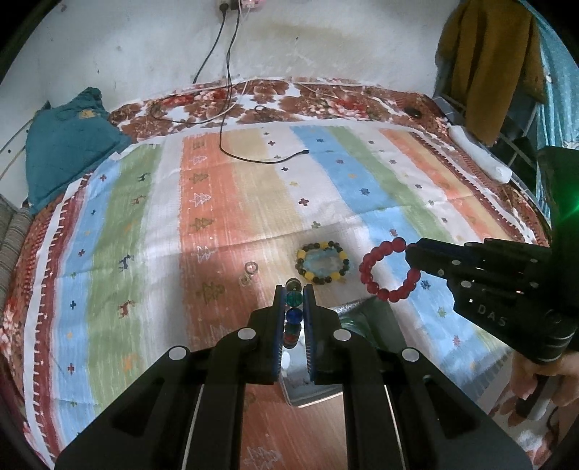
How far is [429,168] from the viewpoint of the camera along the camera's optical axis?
1.932ft

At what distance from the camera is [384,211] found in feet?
1.380

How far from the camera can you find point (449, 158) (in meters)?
0.694

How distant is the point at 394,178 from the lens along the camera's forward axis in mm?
511

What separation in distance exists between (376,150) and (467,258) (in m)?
0.564

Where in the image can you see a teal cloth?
[69, 141]

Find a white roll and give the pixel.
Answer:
(481, 159)

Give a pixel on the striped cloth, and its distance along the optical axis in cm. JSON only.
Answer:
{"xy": [217, 217], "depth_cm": 37.0}

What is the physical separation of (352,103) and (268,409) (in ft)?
3.257

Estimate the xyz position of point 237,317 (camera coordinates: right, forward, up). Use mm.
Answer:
(-72, 266, -102)

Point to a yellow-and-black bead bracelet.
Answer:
(322,262)

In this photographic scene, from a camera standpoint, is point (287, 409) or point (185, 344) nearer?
point (287, 409)

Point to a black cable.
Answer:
[253,161]

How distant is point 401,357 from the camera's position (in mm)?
63

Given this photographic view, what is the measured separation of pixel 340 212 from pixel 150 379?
15.45 inches

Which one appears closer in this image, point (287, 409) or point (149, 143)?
point (287, 409)

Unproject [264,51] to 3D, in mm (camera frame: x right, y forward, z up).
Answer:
(-120, 668, 772)

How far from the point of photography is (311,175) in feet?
1.539

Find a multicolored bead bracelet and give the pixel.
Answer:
[293,315]

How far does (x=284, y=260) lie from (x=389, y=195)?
0.960ft

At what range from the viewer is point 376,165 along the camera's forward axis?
0.538 meters

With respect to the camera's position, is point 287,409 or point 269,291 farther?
point 269,291

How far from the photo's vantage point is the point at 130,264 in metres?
0.286
